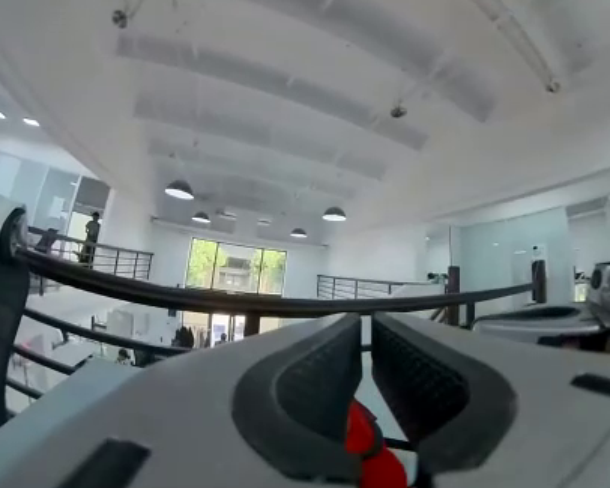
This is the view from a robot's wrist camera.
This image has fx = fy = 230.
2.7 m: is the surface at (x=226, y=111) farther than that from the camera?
Yep

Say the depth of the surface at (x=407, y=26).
1.56 m

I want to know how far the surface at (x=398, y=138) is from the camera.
3.62 m

